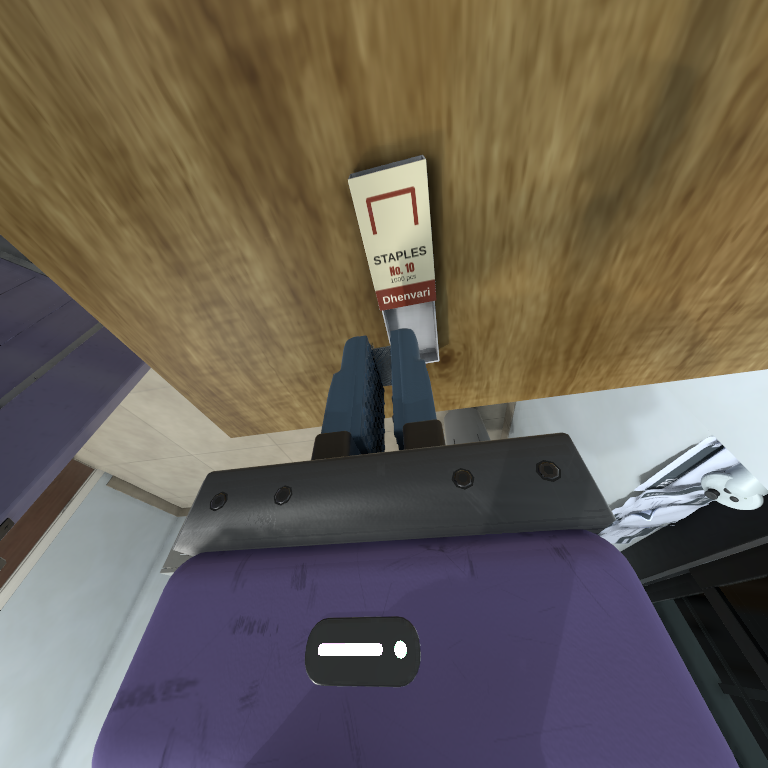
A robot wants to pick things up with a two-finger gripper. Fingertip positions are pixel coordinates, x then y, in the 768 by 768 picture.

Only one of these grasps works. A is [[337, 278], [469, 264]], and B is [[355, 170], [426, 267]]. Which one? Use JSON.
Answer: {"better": "A", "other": "finger_hits_object"}

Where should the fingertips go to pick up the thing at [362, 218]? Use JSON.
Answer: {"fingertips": [[345, 253], [454, 228]]}

